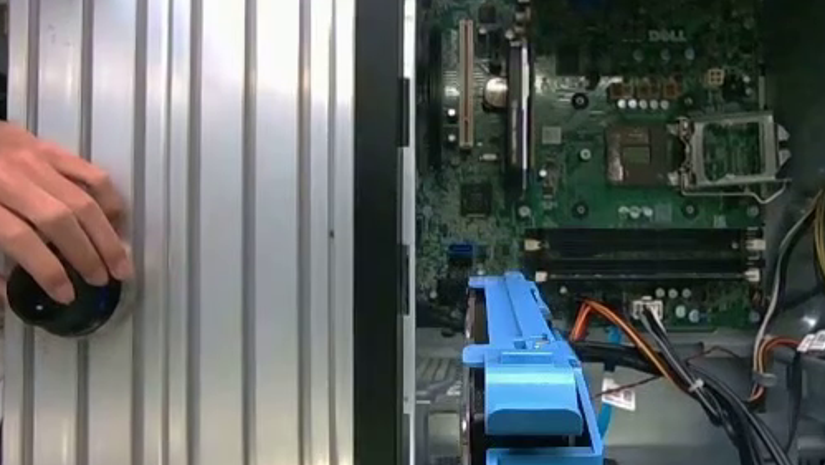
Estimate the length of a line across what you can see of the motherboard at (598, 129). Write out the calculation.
True size ≈ 20.0 cm
Edge pixels: (592, 297), (603, 7)
Size in pixels = sqrt((603 - 592)^2 + (297 - 7)^2) = 290 px
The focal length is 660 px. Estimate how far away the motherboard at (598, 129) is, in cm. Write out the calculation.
Distance = focal length * true size / size in pixels = 660 * 20.0 / 290 = 45.5 cm
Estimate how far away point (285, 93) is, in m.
0.473
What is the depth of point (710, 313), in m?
0.447
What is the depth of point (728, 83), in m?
0.451
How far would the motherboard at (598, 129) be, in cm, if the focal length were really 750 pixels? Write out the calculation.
Distance = focal length * true size / size in pixels = 750 * 20.0 / 290 = 51.7 cm
